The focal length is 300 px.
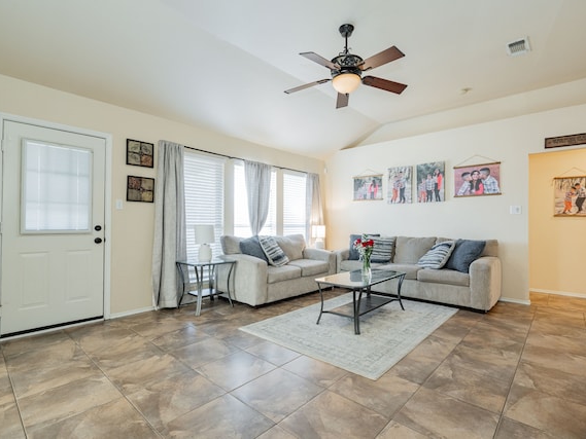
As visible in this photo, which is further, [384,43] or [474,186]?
[474,186]

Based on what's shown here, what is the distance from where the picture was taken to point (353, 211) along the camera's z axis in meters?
6.06

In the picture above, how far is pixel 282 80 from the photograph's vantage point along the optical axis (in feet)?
13.1

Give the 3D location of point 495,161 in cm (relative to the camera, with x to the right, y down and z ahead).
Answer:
(303, -86, 437)

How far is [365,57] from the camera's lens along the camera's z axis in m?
3.43

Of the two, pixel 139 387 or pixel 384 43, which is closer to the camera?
pixel 139 387

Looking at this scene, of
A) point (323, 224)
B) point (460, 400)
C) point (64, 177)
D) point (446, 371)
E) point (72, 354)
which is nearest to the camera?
point (460, 400)

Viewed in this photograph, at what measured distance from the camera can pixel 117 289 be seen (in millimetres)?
3786

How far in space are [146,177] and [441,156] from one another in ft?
14.7

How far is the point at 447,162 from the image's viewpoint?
4836 millimetres

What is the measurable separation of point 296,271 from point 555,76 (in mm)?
4358

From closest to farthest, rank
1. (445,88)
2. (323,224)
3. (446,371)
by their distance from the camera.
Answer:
(446,371), (445,88), (323,224)

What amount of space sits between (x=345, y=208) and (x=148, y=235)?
3699 mm

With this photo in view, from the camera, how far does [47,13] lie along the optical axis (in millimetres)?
2630

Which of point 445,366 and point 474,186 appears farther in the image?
point 474,186

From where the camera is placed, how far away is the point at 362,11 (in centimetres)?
271

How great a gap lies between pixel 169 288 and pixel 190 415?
2436mm

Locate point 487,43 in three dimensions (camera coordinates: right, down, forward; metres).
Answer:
(2.07, -1.87, 3.11)

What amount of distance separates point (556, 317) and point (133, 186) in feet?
17.8

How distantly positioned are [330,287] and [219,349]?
2777 millimetres

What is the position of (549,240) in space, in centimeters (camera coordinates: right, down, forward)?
(420, 34, 474)

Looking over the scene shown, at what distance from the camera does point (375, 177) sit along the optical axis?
572 cm

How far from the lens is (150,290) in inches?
159
